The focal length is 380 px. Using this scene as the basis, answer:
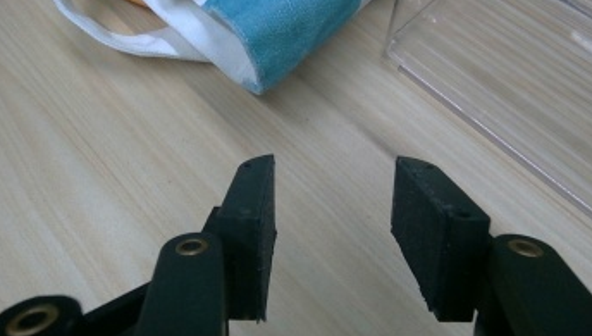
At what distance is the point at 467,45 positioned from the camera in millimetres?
190

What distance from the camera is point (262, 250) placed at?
0.076 meters

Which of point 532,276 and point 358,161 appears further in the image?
point 358,161

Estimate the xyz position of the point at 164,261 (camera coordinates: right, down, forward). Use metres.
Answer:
(-0.023, 0.016, 0.066)

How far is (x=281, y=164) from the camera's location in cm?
17.4

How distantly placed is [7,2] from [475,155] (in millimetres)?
272

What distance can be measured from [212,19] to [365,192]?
0.109 m

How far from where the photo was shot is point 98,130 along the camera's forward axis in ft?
0.610

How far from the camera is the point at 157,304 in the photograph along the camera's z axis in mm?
56

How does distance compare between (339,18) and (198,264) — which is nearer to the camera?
(198,264)

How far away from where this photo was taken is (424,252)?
0.271ft

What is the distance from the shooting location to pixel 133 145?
7.16 inches

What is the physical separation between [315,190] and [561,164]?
11.2cm

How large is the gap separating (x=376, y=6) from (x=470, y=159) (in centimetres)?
9.8

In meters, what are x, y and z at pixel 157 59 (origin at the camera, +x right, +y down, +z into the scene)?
(-0.073, -0.058, 0.198)

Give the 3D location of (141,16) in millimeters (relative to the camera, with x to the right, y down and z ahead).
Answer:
(-86, -85, 209)

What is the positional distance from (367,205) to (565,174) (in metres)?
0.090

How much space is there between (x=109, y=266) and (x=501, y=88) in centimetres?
19.9

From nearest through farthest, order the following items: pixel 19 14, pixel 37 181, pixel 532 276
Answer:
1. pixel 532 276
2. pixel 37 181
3. pixel 19 14

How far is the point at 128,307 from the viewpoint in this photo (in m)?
0.066

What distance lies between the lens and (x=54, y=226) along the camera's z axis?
17.0 cm

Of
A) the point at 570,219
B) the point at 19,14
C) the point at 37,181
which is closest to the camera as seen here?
the point at 570,219
